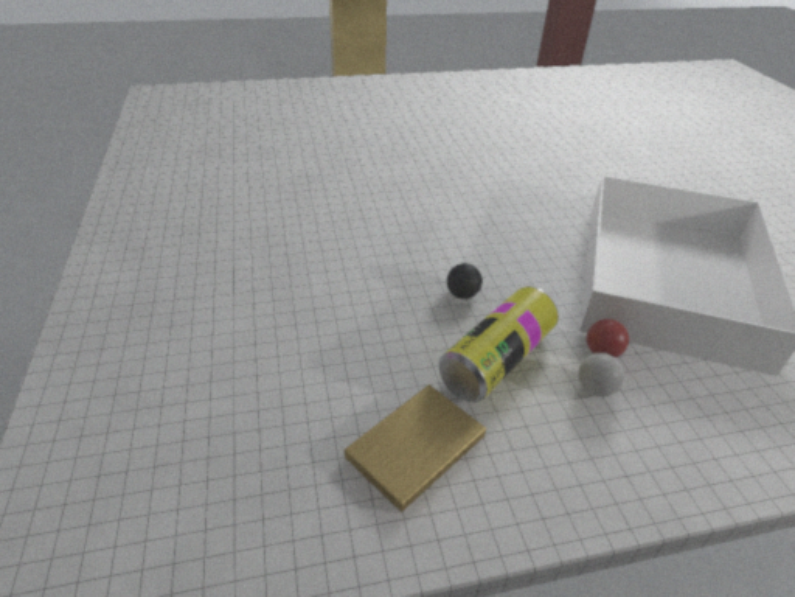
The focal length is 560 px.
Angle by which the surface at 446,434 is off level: 0 degrees
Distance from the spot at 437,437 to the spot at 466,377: 5.9 cm
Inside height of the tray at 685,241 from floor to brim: 5.4 cm
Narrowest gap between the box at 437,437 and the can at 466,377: 1.2 cm
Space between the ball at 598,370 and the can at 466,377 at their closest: 4.3 cm
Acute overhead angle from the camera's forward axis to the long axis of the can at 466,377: 40 degrees
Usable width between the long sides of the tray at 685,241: 18.6 cm
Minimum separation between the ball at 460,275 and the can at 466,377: 3.8 cm
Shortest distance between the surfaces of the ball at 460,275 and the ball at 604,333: 11.9 cm
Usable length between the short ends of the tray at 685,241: 24.5 cm
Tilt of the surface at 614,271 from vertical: 90 degrees
